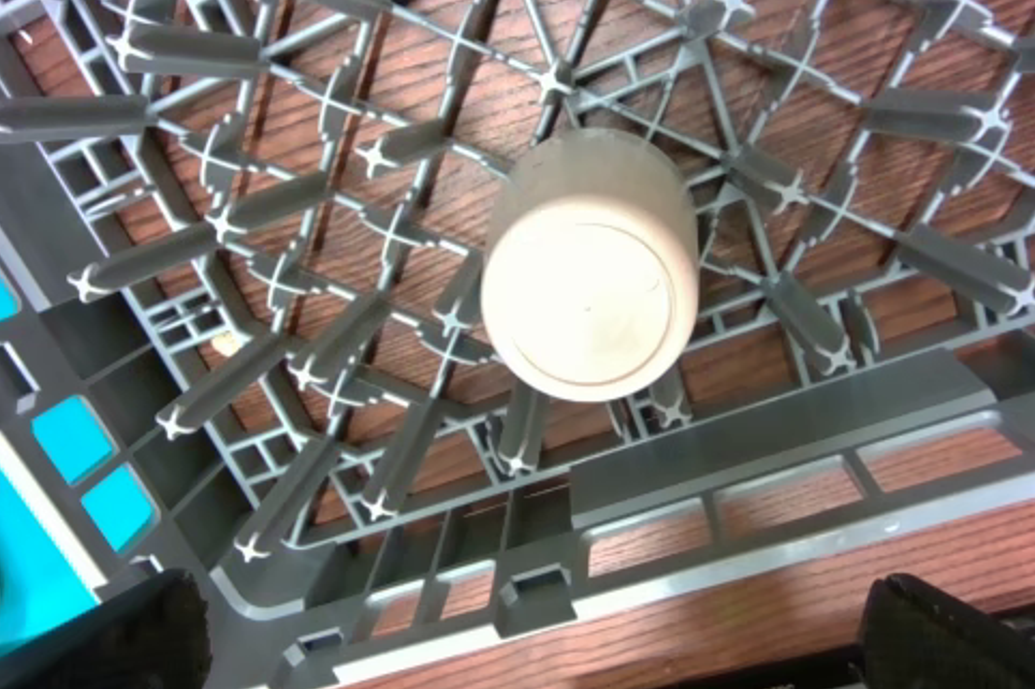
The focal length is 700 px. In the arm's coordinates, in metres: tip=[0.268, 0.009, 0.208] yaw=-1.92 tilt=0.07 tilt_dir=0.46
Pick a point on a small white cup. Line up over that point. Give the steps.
Small white cup: pixel (591, 262)
Going straight down, the gripper lands at: (556, 351)
Gap right in the image ~ 0.009 m
Gap up in the image ~ 0.023 m
Image right, in the arm's axes = (cos(yaw), sin(yaw)) = (cos(-1.92), sin(-1.92)) = (-0.342, -0.940)
Image up, in the arm's axes = (-sin(yaw), cos(yaw)) = (0.940, -0.342)
Move = gap right * image right + gap up * image up = 0.009 * (-0.342, -0.940) + 0.023 * (0.940, -0.342) = (0.019, -0.016) m
Target = tip + move = (0.268, 0.009) + (0.019, -0.016) = (0.287, -0.007) m
Distance to move = sqrt(0.019**2 + (-0.016)**2) = 0.025 m
Lined up before the move (within 0.02 m)? 0.025 >= 0.02, so no
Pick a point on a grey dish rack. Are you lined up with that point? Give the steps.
Grey dish rack: pixel (458, 559)
Going straight down, the gripper lands at: (556, 351)
Gap right in the image ~ -0.042 m
Gap up in the image ~ -0.124 m
Image right, in the arm's axes = (cos(yaw), sin(yaw)) = (cos(-1.92), sin(-1.92)) = (-0.342, -0.940)
Image up, in the arm's axes = (-sin(yaw), cos(yaw)) = (0.940, -0.342)
Move = gap right * image right + gap up * image up = -0.042 * (-0.342, -0.940) + (-0.124) * (0.940, -0.342) = (-0.102, 0.082) m
Target = tip + move = (0.268, 0.009) + (-0.102, 0.082) = (0.166, 0.091) m
Distance to move = sqrt((-0.102)**2 + 0.082**2) = 0.131 m
Lined up (within 0.02 m)? 0.131 >= 0.02, so no
